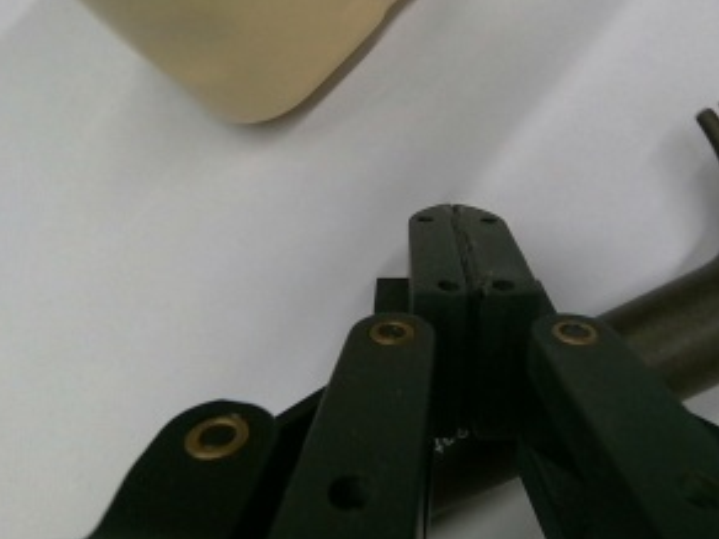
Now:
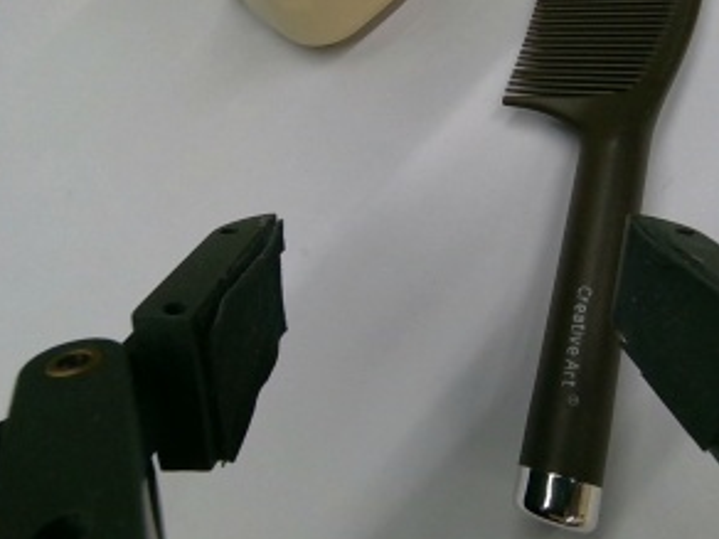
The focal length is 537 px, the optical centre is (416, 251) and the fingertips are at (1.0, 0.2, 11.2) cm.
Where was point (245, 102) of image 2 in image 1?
[162, 202]
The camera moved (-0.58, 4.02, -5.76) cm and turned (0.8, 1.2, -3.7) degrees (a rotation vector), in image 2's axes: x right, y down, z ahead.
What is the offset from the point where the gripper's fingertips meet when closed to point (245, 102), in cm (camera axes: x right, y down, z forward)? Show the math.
Same point in image 1: (162, 202)
Lens distortion: small
Without the rotation = (162, 202) rotated by (-0.8, -1.2, 3.7) degrees = (152, 192)
Shift in x = 152 - 245 = -93 px
Pixels from centre = 152 - 416 = -264 px
Depth = (focal length × move right - pixels from centre × move ahead) / shift = (537 × (-0.58) - (-264) × (-5.76)) / (-93) = (-311.46 - 1520.64) / (-93) = -1832.1 / (-93) = 19.7 cm
Right of the camera = (x - centre x) × depth / focal length = (245 - 416) × 19.7 / 537 = -6.3 cm
Down from the camera = (y - centre y) × depth / focal length = (102 - 251) × 19.7 / 537 = -5.5 cm
Offset = (right, down, depth) - fingertips = (-6.3, -5.5, 19.7) - (1.0, 0.2, 11.2) = (-7.3, -5.7, 8.5) cm
Between the fingers? no
